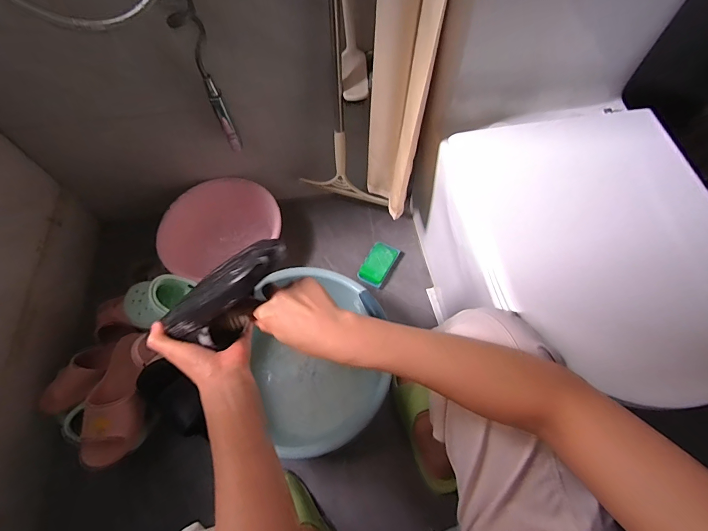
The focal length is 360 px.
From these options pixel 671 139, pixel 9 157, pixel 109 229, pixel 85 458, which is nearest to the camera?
pixel 671 139

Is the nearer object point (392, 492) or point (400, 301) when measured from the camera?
point (392, 492)

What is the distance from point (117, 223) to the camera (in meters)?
1.006

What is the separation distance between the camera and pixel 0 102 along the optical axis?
2.366ft

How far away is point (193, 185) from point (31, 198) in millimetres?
346

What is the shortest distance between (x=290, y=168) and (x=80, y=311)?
64.2cm

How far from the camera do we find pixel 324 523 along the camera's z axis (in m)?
0.729

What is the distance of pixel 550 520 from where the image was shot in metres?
0.409

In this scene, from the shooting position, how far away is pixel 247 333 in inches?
18.73

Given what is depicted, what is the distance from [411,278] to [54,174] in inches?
36.31

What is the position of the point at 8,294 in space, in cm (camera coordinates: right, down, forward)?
(-72.4, 6.0, 76.5)

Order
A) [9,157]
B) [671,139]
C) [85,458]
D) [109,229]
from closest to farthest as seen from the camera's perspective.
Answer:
1. [671,139]
2. [85,458]
3. [9,157]
4. [109,229]

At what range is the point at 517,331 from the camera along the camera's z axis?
15.95 inches

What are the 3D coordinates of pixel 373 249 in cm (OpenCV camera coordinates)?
(5.4, -4.3, 98.6)

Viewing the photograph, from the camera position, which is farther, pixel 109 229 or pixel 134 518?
pixel 109 229

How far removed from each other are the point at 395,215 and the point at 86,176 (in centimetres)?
77.9

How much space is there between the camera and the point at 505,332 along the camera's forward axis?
0.402 metres

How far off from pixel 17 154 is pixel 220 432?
848mm

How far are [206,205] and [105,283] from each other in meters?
0.357

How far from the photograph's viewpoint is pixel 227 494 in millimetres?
356

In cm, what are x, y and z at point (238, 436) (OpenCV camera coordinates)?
(-11.8, 17.6, 37.6)

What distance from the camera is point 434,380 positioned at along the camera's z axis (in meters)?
0.357

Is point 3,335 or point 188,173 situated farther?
point 188,173
